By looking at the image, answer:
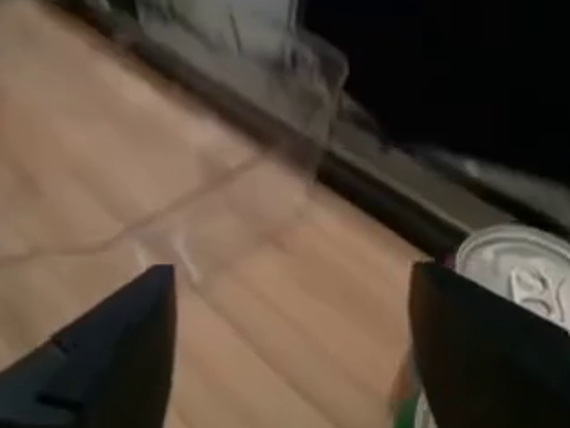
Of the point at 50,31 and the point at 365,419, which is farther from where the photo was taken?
the point at 50,31

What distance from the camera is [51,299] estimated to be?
35.0 cm

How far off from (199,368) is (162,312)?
0.825 feet

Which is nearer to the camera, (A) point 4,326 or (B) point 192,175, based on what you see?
(A) point 4,326

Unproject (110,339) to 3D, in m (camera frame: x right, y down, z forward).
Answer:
(-0.022, 0.016, 0.072)

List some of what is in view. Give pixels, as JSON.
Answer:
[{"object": "silver-topped can", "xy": [527, 288]}]

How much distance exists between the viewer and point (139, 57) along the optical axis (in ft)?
1.777

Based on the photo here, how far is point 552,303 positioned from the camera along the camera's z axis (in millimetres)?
223

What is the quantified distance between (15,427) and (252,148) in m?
0.419

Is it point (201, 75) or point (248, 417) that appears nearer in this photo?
point (248, 417)

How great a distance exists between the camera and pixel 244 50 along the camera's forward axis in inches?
16.75

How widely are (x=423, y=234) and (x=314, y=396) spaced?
0.445 ft

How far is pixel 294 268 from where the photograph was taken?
0.381 meters

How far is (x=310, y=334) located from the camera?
0.349 meters

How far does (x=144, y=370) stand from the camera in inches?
3.19

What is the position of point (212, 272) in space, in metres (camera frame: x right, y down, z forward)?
(-0.047, 0.037, 0.375)

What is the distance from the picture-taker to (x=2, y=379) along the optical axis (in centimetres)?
6.2

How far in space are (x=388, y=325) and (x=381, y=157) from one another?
0.141 metres
